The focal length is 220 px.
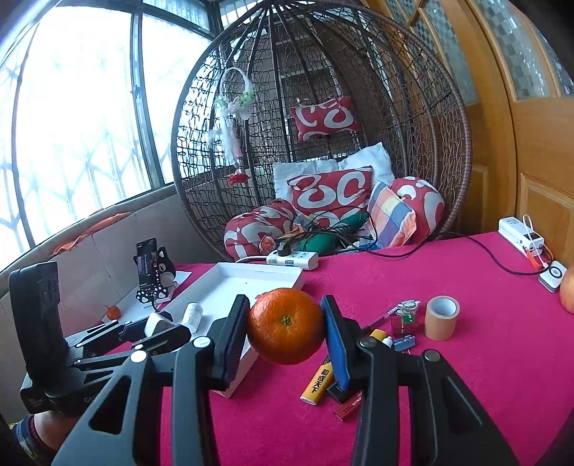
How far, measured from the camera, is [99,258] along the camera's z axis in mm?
502

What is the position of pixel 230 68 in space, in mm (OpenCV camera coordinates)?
(-198, -635, 606)

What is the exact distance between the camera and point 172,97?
1009 millimetres

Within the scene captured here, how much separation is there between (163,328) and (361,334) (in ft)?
0.572

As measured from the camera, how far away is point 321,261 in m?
0.544

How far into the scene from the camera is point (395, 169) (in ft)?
2.828

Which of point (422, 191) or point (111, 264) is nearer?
point (422, 191)

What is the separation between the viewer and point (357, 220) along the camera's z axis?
0.769 metres

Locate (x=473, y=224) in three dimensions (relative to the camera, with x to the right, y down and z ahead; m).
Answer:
(0.674, -0.062, 0.573)

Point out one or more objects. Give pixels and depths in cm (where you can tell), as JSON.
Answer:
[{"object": "apple", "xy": [567, 290]}, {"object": "small orange", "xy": [113, 312], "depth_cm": 46.1}, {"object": "tray", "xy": [258, 272], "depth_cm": 52.8}, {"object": "white charger", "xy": [521, 233]}]

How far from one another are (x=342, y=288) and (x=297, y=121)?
0.866m

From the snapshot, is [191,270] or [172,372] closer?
[172,372]

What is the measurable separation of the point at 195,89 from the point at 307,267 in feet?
2.447

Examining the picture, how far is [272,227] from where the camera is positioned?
743mm

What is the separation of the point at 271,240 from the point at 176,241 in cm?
43.6

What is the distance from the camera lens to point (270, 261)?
0.566m

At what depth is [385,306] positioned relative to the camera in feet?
1.130
